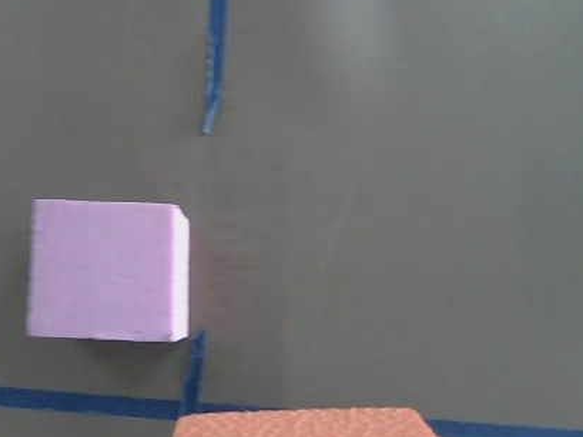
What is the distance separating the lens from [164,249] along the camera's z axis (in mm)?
290

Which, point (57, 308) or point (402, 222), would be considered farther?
point (402, 222)

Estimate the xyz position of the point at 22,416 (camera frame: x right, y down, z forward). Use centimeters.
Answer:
(-13.6, 10.0, 33.3)

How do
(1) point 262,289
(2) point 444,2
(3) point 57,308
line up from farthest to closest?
1. (2) point 444,2
2. (1) point 262,289
3. (3) point 57,308

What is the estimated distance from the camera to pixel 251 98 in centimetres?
36.3

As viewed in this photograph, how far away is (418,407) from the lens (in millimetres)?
348

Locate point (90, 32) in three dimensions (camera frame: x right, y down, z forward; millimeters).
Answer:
(-113, -105, 362)

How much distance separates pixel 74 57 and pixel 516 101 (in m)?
0.248

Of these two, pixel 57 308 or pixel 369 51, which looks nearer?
pixel 57 308

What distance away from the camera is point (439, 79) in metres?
0.372

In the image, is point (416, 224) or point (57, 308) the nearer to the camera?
point (57, 308)

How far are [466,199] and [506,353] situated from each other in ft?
0.272

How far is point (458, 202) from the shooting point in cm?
36.4

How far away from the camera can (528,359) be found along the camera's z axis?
0.355 meters

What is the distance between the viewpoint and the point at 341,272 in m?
0.354

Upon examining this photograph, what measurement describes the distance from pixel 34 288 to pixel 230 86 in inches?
5.98

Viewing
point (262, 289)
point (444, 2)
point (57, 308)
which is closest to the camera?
point (57, 308)

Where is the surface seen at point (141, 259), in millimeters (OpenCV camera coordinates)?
(-66, 18, 289)

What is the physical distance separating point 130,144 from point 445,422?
220mm

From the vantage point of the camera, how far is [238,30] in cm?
36.8

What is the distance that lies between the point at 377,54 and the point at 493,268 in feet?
0.438

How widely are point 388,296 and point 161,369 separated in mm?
124

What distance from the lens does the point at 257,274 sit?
13.83 inches
